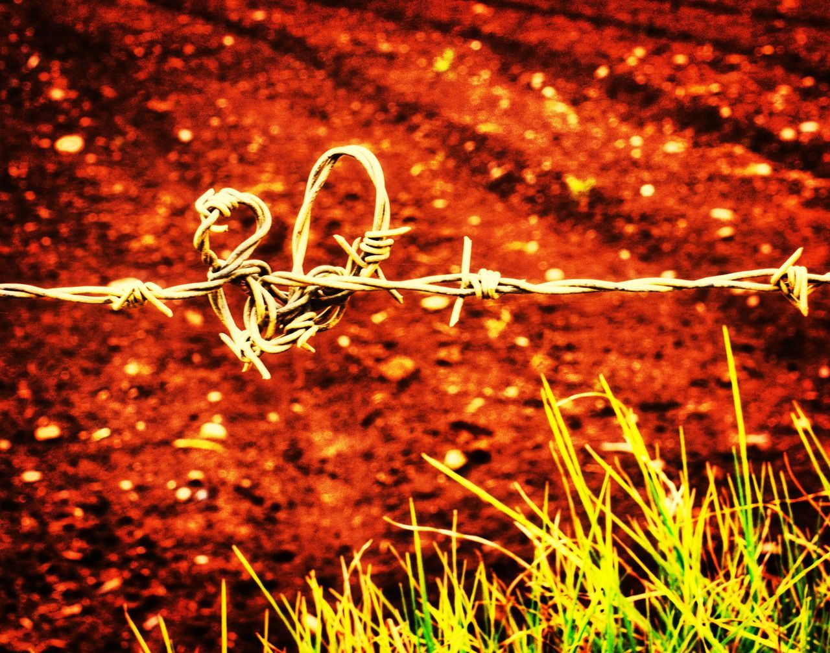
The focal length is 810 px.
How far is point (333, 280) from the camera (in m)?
0.290
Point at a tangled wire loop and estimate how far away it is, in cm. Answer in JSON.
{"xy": [301, 287], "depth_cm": 30.1}
